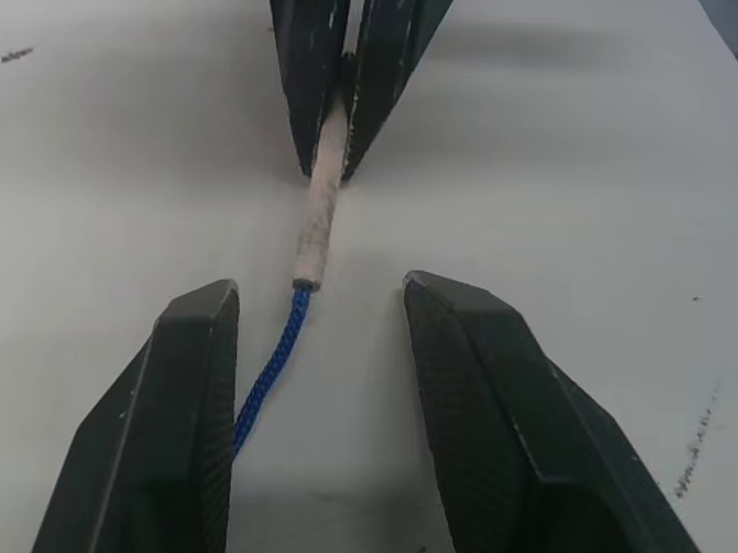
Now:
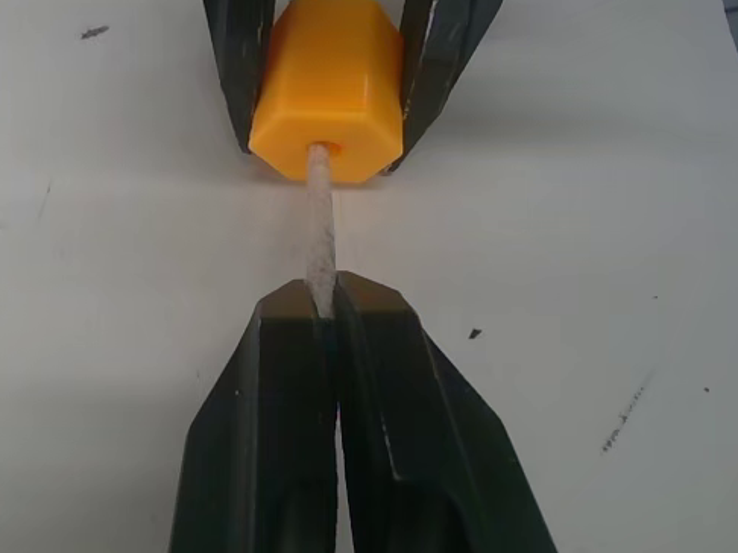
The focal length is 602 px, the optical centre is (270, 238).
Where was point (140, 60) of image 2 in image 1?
[69, 79]
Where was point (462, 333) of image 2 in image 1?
hidden
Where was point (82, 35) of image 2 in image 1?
[2, 58]
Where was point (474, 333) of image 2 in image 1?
hidden
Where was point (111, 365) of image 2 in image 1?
[24, 433]
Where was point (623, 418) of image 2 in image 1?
[694, 450]
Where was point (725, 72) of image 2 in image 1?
[715, 59]
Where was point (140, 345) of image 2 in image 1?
[63, 404]
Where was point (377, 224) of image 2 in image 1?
[356, 237]
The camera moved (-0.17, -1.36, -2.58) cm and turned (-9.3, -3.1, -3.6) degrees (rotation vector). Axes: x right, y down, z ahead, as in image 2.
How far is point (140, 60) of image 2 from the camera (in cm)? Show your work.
In image 1: (69, 79)
Lens distortion: small
Without the rotation = (69, 79) rotated by (9.3, 3.1, 3.6) degrees = (108, -40)
Parallax in y = -40 - 60 = -100 px
Pixels from centre = -40 - 238 = -278 px
Depth = (focal length × move down - pixels from centre × move ahead) / parallax = (602 × (-1.36) - (-278) × (-2.58)) / (-100) = (-818.72 - 717.24) / (-100) = -1535.96 / (-100) = 15.4 cm
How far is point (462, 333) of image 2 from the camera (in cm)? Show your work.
In image 1: hidden, so can't triangulate
Depth ≈ 12.3 cm
